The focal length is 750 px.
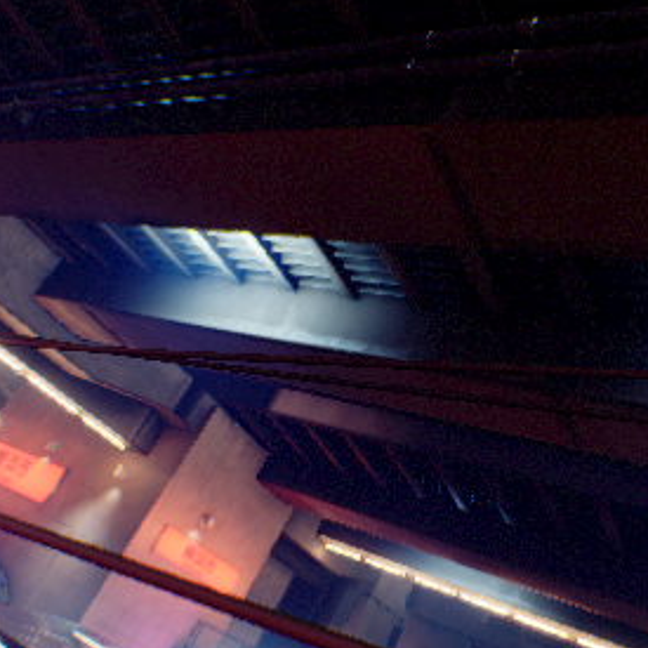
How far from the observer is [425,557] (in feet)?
98.3

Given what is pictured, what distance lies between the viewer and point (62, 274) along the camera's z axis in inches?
909

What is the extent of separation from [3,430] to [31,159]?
869 inches

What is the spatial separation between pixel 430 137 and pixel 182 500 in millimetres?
21225

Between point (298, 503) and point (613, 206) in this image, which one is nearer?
point (613, 206)

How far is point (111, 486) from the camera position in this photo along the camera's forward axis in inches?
1111

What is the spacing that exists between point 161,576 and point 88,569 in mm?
26818

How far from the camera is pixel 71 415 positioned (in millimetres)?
32288

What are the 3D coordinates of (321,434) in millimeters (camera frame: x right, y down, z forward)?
(15, 3974, 26446)

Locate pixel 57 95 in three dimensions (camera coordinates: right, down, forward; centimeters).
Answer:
(-495, -426, 1543)

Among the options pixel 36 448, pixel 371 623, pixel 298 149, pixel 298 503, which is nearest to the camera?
pixel 298 149

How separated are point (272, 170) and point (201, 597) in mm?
10064

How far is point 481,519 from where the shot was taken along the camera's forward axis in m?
23.7

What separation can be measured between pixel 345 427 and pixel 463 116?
1699 cm

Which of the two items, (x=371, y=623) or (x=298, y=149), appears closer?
(x=298, y=149)

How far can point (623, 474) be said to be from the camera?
1863 cm

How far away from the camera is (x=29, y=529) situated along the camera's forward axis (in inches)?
76.8

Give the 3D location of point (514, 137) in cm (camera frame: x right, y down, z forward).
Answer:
(210, -199, 820)

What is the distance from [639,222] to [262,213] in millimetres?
6129

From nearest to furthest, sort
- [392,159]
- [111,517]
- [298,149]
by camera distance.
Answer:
[392,159]
[298,149]
[111,517]

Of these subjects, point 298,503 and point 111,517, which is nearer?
point 111,517

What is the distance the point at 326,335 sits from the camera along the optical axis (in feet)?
51.7

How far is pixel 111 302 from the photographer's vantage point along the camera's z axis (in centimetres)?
2075
